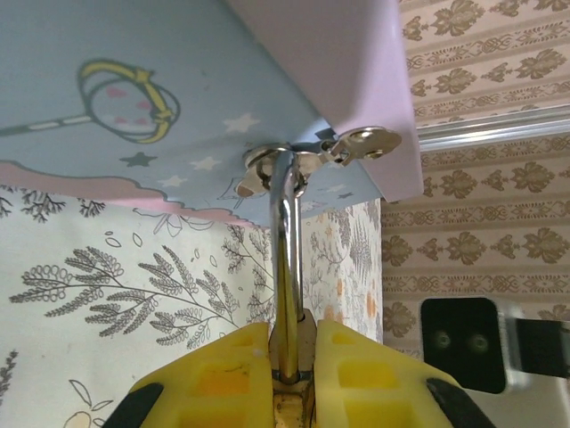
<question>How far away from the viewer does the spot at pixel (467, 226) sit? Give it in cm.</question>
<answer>70</answer>
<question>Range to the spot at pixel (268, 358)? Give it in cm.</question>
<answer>7</answer>
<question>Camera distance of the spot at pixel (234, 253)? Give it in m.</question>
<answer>0.18</answer>
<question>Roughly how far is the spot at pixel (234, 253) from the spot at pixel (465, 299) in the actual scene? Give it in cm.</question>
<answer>12</answer>
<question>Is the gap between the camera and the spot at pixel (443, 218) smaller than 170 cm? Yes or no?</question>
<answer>Yes</answer>
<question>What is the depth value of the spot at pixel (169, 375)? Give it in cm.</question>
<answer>7</answer>
